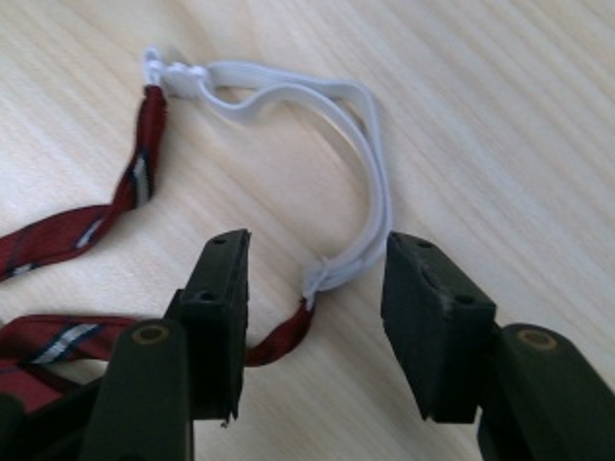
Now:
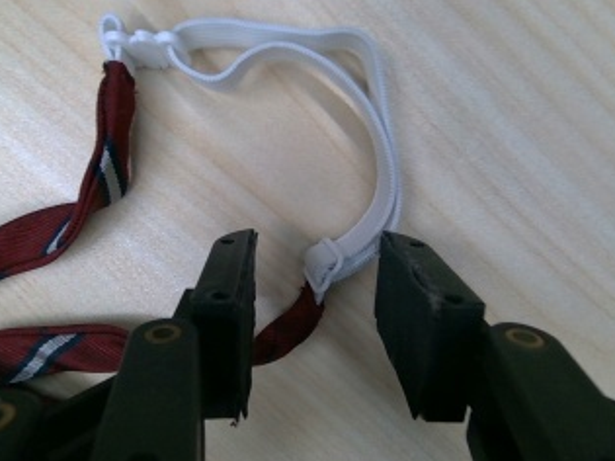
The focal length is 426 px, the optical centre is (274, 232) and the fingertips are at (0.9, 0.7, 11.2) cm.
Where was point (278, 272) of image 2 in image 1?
[280, 276]
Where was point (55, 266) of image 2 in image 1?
[82, 261]
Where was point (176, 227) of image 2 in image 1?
[192, 231]
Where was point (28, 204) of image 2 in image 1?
[65, 203]
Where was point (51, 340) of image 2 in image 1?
[75, 328]
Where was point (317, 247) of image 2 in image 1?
[316, 255]
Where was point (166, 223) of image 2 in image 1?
[184, 227]
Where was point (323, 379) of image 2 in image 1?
[319, 381]
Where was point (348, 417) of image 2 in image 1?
[340, 417]
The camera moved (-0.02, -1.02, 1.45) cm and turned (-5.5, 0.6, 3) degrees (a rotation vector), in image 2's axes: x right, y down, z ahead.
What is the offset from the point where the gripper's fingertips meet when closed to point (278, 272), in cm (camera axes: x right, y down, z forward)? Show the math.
Match in image 1: (280, 276)
Lens distortion: small
With the camera's turn undone = (280, 276) rotated by (5.5, -0.6, -3) degrees = (277, 235)
Parallax in y = 235 - 272 = -37 px
Pixels from centre = 235 - 232 = 3 px
Depth = (focal length * move down - pixels from centre * move ahead) / parallax = (426 * (-1.02) - 3 * 1.45) / (-37) = (-434.52 - 4.35) / (-37) = -438.87 / (-37) = 11.9 cm
Right of the camera = (x - centre x) * depth / focal length = (278 - 274) * 11.9 / 426 = 0.1 cm
Down from the camera = (y - centre y) * depth / focal length = (272 - 232) * 11.9 / 426 = 1.1 cm
From the fingertips = (right, down, depth) - fingertips = (0.1, 1.1, 11.9) - (0.9, 0.7, 11.2) = (-0.8, 0.4, 0.7) cm
Between the fingers? yes
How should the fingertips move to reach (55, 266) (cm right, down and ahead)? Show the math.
Match in image 1: (82, 261)
Lens distortion: small
With the camera's turn undone = (82, 261) rotated by (5.5, -0.6, -3) degrees = (78, 230)
Parallax in y = 230 - 266 = -36 px
Pixels from centre = 230 - 232 = -2 px
Depth = (focal length * move down - pixels from centre * move ahead) / parallax = (426 * (-1.02) - (-2) * 1.45) / (-36) = (-434.52 - (-2.9)) / (-36) = -431.62 / (-36) = 12.0 cm
Right of the camera = (x - centre x) * depth / focal length = (55 - 274) * 12.0 / 426 = -6.2 cm
Down from the camera = (y - centre y) * depth / focal length = (266 - 232) * 12.0 / 426 = 1.0 cm
From the fingertips = (right, down, depth) - fingertips = (-6.2, 1.0, 12.0) - (0.9, 0.7, 11.2) = (-7.1, 0.3, 0.8) cm
Between the fingers? no
